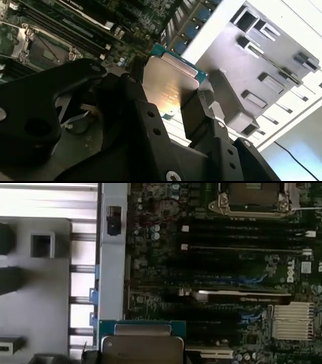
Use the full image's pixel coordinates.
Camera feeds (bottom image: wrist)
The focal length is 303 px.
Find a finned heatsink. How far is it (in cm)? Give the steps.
Position in the image: (293, 320)
Opposite edges: (272, 321), (312, 321)
Span in the image = 312 - 272 = 40 px
True span ~ 4.7 cm
Distance from the camera = focal length * true span / span in the image = 303 * 4.7 / 40 = 35.6 cm
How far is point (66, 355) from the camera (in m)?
0.378
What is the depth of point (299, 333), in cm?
35.3
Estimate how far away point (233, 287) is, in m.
0.295
